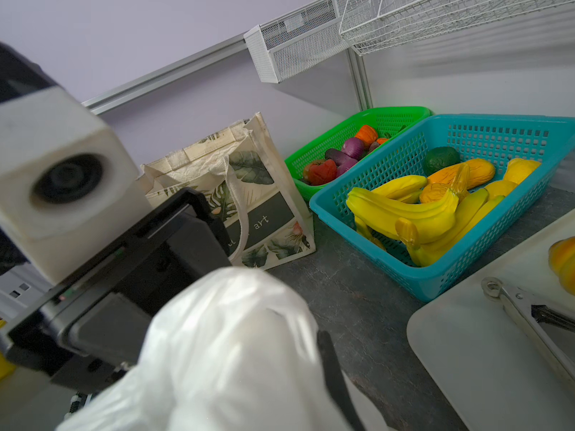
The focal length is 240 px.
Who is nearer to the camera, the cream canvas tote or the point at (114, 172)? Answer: The point at (114, 172) sits closer.
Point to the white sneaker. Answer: I'd need a view that shows the white sneaker, and this one doesn't.
